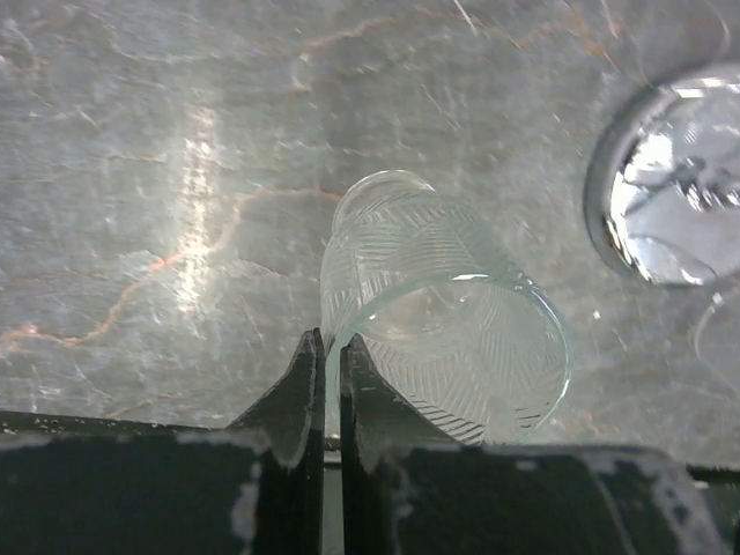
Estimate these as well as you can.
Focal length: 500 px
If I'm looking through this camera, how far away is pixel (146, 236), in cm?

30.4 cm

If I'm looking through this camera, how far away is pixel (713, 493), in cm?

46.1 cm

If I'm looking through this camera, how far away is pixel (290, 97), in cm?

29.3 cm

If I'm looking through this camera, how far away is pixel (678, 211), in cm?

34.5 cm

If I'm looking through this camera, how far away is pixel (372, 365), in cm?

11.5 cm

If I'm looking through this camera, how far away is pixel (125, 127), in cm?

28.2 cm

